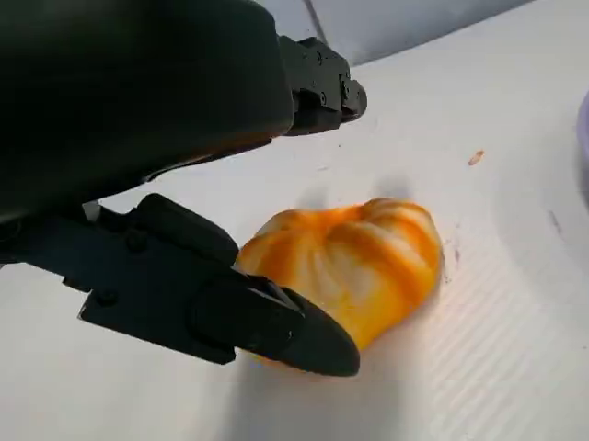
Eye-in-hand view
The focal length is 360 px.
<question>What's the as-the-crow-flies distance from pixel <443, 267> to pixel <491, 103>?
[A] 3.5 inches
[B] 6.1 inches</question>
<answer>B</answer>
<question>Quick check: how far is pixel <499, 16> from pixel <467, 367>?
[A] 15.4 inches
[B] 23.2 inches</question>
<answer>A</answer>
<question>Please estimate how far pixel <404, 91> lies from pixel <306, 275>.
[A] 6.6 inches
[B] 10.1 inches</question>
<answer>B</answer>
